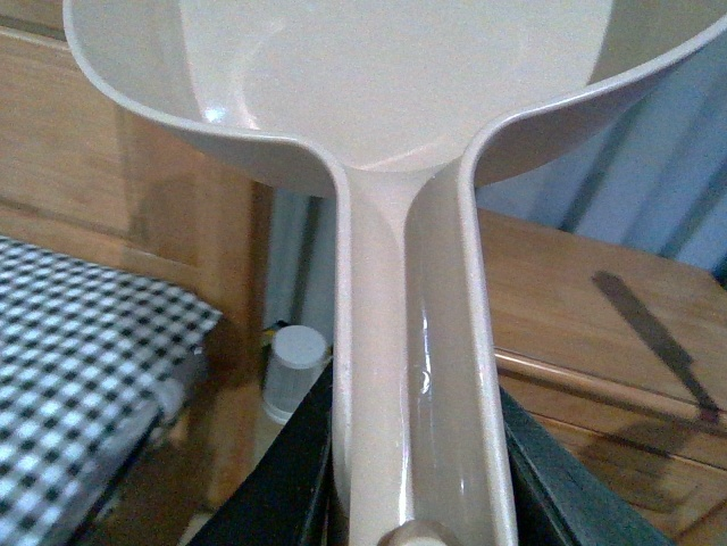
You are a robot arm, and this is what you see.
Question: The pinkish dustpan @ (399, 102) is how far from the camera? In centimetres, please. Answer in JSON.
Answer: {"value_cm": 18.1}

Question: Report the depth value at the spot at (155, 160). In centimetres, please. Answer in JSON.
Answer: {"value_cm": 45.1}

Question: is the camera less than 40 cm away from the spot at (579, 322)
Answer in JSON.
Answer: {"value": false}

Question: Could you check if the spot at (699, 423) is closer to the camera than 80 cm? Answer in JSON.
Answer: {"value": true}

Question: distance camera the black-and-white checked pillow @ (81, 363)
In centimetres, please. Answer in JSON.
Answer: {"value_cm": 37.4}

Question: Find the distance between the spot at (261, 75) and the camera. In centimetres, please. Answer in JSON.
Answer: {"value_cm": 19.5}

Question: Is the spot at (40, 304) farther from the camera than the spot at (678, 197), or is it the other way around? Answer in JSON.
Answer: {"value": "spot at (678, 197)"}

Question: What's the z-distance of the spot at (23, 214) from the camera? In centimetres, please. Answer in JSON.
Answer: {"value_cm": 52.2}

